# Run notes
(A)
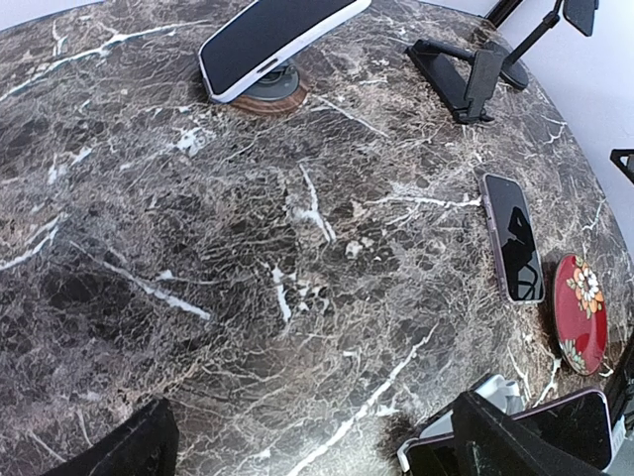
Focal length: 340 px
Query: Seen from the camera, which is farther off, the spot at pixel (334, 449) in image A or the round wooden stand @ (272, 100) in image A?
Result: The round wooden stand @ (272, 100) in image A
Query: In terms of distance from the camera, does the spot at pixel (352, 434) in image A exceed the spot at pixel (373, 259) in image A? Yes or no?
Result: No
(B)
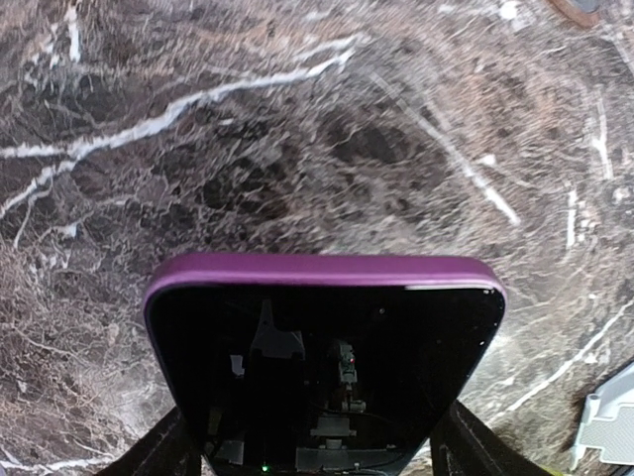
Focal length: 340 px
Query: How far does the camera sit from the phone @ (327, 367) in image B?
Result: 67 mm
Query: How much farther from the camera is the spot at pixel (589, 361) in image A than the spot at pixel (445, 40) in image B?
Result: 152 mm
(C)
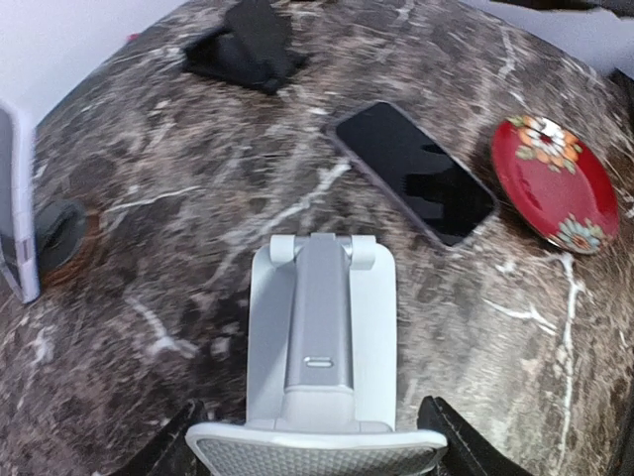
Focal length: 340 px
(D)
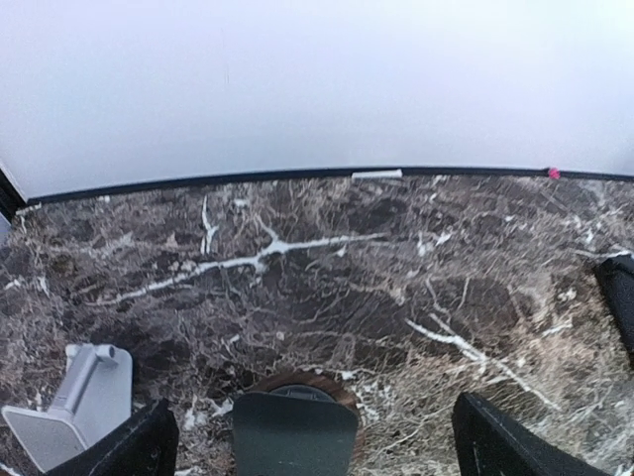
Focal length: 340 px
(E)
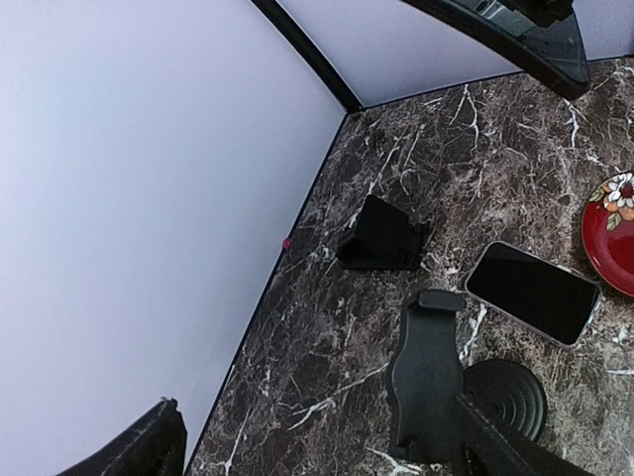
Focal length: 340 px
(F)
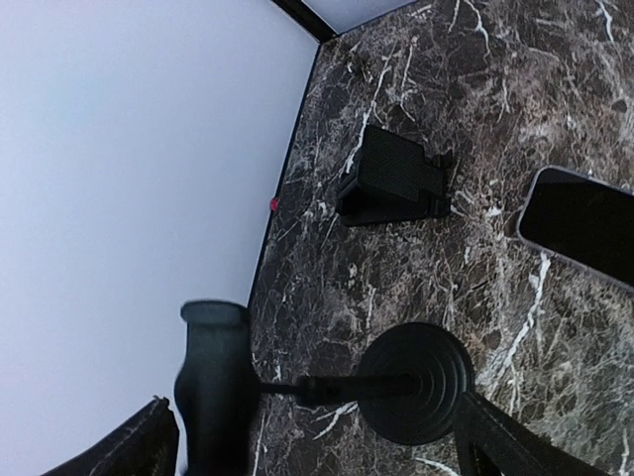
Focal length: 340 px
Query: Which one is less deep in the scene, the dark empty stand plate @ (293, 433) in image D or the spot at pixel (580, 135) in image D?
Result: The dark empty stand plate @ (293, 433) in image D
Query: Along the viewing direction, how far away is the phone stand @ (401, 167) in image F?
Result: 307 mm
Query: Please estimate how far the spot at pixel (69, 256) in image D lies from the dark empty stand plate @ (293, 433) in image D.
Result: 295 mm
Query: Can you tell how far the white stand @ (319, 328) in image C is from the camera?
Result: 110 mm
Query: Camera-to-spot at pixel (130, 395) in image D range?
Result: 221 mm
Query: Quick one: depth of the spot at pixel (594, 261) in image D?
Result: 305 mm
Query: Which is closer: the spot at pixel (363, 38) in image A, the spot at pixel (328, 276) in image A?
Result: The spot at pixel (328, 276) in image A
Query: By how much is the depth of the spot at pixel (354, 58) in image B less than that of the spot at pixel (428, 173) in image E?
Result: 349 mm
